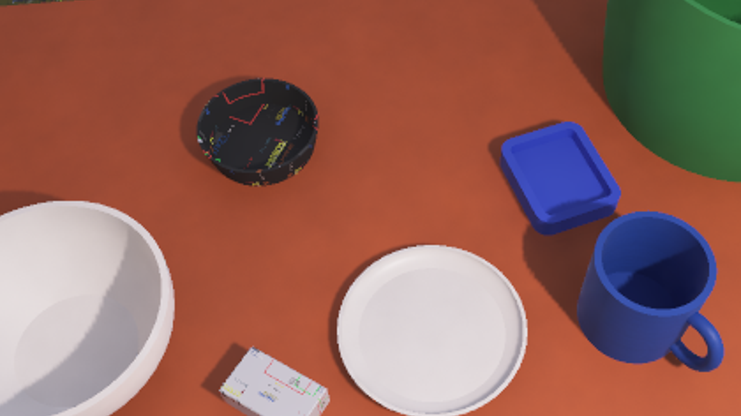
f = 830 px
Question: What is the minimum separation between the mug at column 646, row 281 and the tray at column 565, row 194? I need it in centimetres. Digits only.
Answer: 4.2

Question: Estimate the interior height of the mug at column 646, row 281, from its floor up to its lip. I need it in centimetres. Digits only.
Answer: 7.3

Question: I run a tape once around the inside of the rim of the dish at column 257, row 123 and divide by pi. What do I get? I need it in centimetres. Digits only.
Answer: 9.0

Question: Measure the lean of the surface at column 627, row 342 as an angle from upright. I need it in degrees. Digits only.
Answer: 1

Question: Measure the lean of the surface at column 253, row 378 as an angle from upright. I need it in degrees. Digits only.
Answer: 90

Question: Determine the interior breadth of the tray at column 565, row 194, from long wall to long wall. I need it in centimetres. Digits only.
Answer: 5.6

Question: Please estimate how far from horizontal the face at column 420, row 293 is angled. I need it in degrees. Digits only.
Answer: 0

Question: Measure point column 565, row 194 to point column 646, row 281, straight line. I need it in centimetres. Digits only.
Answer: 9.1

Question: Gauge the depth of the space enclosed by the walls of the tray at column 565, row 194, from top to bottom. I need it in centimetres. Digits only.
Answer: 1.1

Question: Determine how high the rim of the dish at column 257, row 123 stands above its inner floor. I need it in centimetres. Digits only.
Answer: 2.3

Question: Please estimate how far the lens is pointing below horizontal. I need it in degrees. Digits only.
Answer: 56

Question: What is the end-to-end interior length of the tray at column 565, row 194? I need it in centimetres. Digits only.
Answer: 7.0

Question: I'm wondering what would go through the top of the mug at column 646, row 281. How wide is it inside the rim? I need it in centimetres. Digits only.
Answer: 6.8

